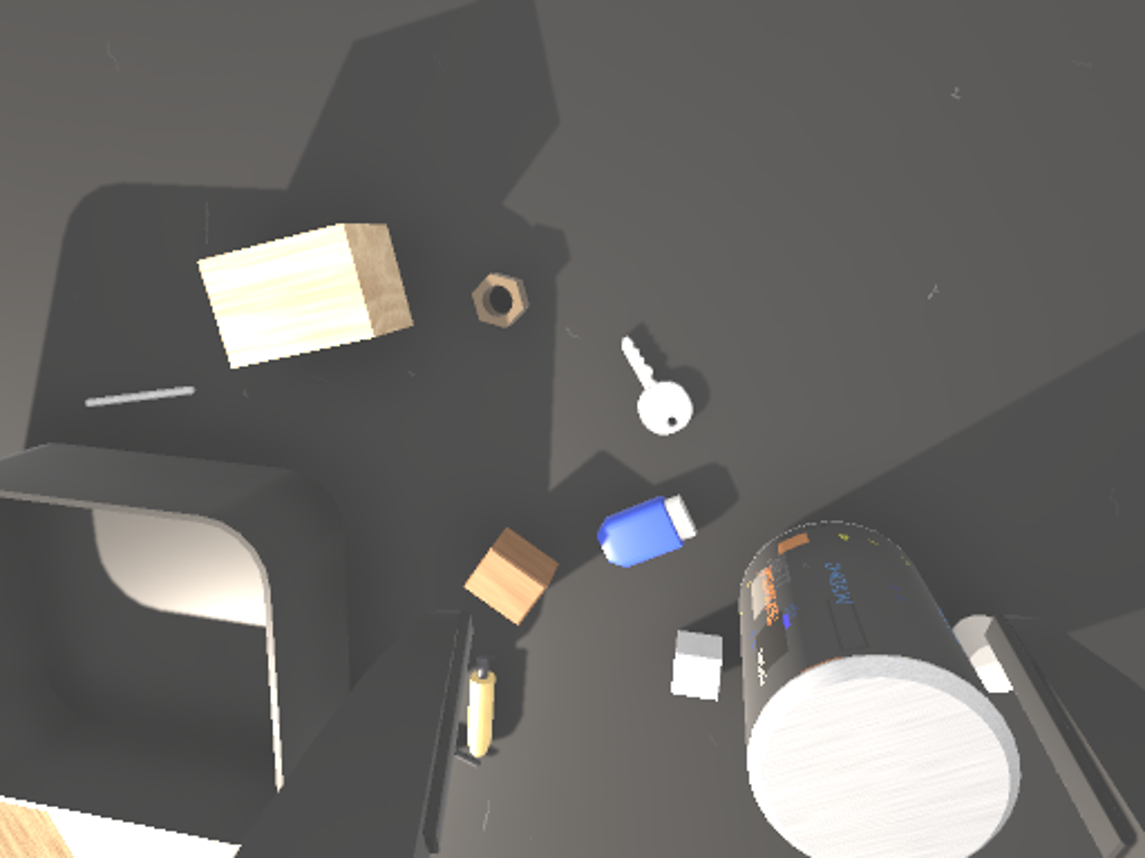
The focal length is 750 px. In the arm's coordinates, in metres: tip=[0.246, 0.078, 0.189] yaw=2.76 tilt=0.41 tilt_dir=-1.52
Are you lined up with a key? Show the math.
Key: at (658, 396)
Where the gripper would land: (723, 385)
Error right in the image ~ -0.026 m
Error up in the image ~ -0.005 m
Image right, in the arm's axes = (cos(yaw), sin(yaw)) = (cos(2.76), sin(2.76)) = (-0.928, 0.372)
Image up, in the arm's axes = (-sin(yaw), cos(yaw)) = (-0.372, -0.928)
Move = error right * image right + error up * image up = -0.026 * (-0.928, 0.372) + (-0.005) * (-0.372, -0.928) = (0.026, -0.005) m
New position = tip + move = (0.246, 0.078) + (0.026, -0.005) = (0.272, 0.073) m
Distance to move = sqrt(0.026**2 + (-0.005)**2) = 0.026 m
Lined up (within 0.02 m)? 0.026 >= 0.02, so no
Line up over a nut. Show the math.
Nut: at (486, 304)
Where the gripper would land: (723, 385)
Error right in the image ~ -0.097 m
Error up in the image ~ 0.030 m
Image right, in the arm's axes = (cos(yaw), sin(yaw)) = (cos(2.76), sin(2.76)) = (-0.928, 0.372)
Image up, in the arm's axes = (-sin(yaw), cos(yaw)) = (-0.372, -0.928)
Move = error right * image right + error up * image up = -0.097 * (-0.928, 0.372) + 0.030 * (-0.372, -0.928) = (0.079, -0.064) m
New position = tip + move = (0.246, 0.078) + (0.079, -0.064) = (0.325, 0.014) m
Distance to move = sqrt(0.079**2 + (-0.064)**2) = 0.102 m
Lined up before moving (within 0.02 m)? 0.102 >= 0.02, so no
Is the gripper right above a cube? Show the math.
Cube: at (698, 664)
Where the gripper would land: (723, 385)
Error right in the image ~ -0.004 m
Error up in the image ~ -0.116 m
Image right, in the arm's axes = (cos(yaw), sin(yaw)) = (cos(2.76), sin(2.76)) = (-0.928, 0.372)
Image up, in the arm's axes = (-sin(yaw), cos(yaw)) = (-0.372, -0.928)
Move = error right * image right + error up * image up = -0.004 * (-0.928, 0.372) + (-0.116) * (-0.372, -0.928) = (0.047, 0.106) m
New position = tip + move = (0.246, 0.078) + (0.047, 0.106) = (0.293, 0.184) m
Distance to move = sqrt(0.047**2 + 0.106**2) = 0.116 m
Lined up (within 0.02 m)? 0.116 >= 0.02, so no
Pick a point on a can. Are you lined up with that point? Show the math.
Can: at (866, 704)
Where the gripper would land: (723, 385)
Error right in the image ~ 0.042 m
Error up in the image ~ -0.067 m
Image right, in the arm's axes = (cos(yaw), sin(yaw)) = (cos(2.76), sin(2.76)) = (-0.928, 0.372)
Image up, in the arm's axes = (-sin(yaw), cos(yaw)) = (-0.372, -0.928)
Move = error right * image right + error up * image up = 0.042 * (-0.928, 0.372) + (-0.067) * (-0.372, -0.928) = (-0.014, 0.078) m
New position = tip + move = (0.246, 0.078) + (-0.014, 0.078) = (0.232, 0.156) m
Distance to move = sqrt((-0.014)**2 + 0.078**2) = 0.079 m
Lined up (within 0.02 m)? 0.079 >= 0.02, so no
